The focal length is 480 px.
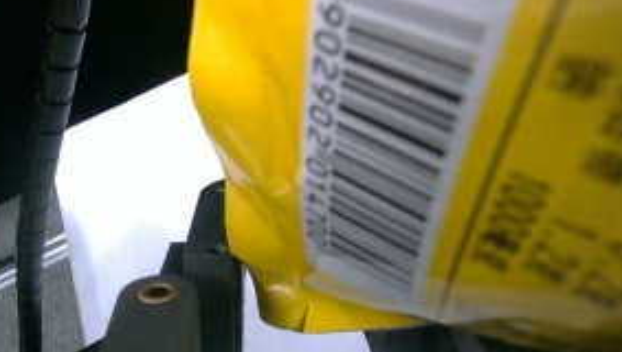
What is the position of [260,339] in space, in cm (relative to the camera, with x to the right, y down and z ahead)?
(-2.2, 7.2, 20.6)

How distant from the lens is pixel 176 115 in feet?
1.063

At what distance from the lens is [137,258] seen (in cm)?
24.6

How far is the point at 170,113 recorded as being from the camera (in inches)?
12.85

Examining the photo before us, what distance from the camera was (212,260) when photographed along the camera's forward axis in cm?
8.1

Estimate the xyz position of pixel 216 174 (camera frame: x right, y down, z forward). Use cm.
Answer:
(-5.6, -0.1, 27.8)

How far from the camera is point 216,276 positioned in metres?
0.080

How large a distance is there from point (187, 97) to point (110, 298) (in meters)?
0.157

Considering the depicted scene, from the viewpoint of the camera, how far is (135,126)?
1.060ft

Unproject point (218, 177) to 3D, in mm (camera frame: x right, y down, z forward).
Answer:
(-55, 1, 277)

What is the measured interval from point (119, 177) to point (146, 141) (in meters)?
0.032

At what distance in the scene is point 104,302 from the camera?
0.758ft

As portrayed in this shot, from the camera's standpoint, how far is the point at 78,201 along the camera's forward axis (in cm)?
28.3

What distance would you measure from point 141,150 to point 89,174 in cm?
3.7

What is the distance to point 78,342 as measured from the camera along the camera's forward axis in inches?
38.11
